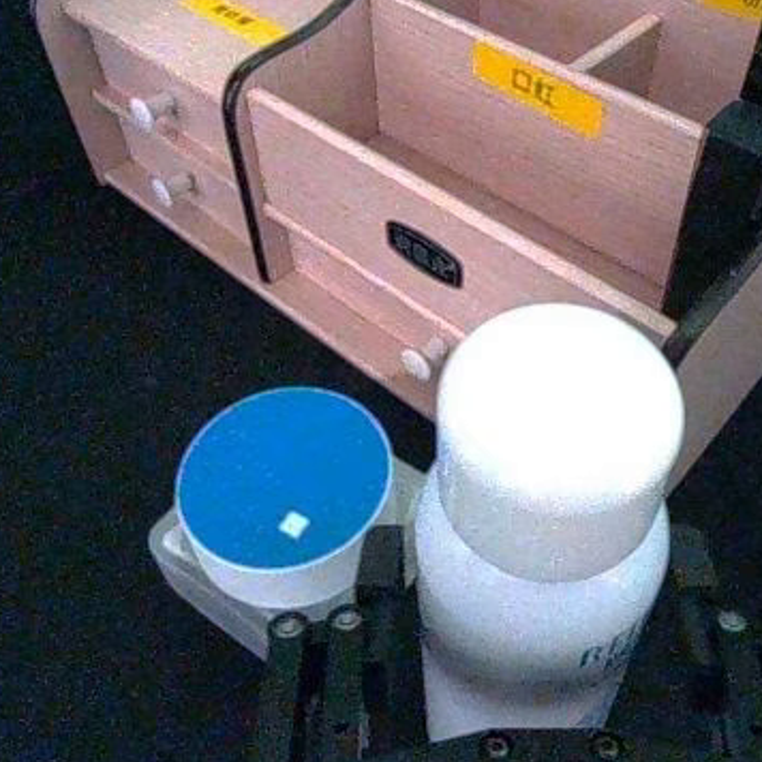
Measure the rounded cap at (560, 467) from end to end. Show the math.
Actual span ≈ 4.5 cm
Opposite edges: (560, 305), (560, 581)
Apparent span = 581 - 305 = 276 px
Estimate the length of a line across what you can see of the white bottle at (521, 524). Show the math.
Actual span ≈ 4.3 cm
Opposite edges: (419, 512), (665, 542)
Apparent span = √((665 - 419)² + (542 - 512)²) = 248 px
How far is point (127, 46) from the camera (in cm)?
30.0
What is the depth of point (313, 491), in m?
0.21
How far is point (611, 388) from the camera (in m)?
0.12
